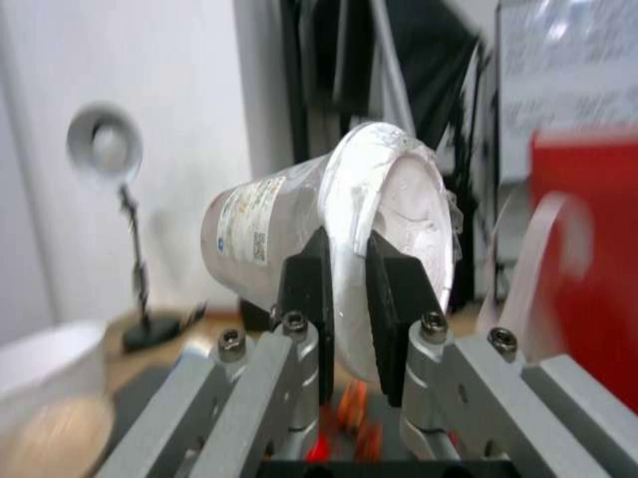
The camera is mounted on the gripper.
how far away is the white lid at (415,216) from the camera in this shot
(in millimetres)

161 mm from the camera.

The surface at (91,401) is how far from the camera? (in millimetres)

Looks like 471 mm.

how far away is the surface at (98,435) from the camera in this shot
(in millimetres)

It's roughly 381 mm from the lens.

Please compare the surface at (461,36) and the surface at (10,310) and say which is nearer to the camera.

the surface at (10,310)

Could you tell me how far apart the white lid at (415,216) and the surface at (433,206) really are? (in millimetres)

It's about 10 mm.

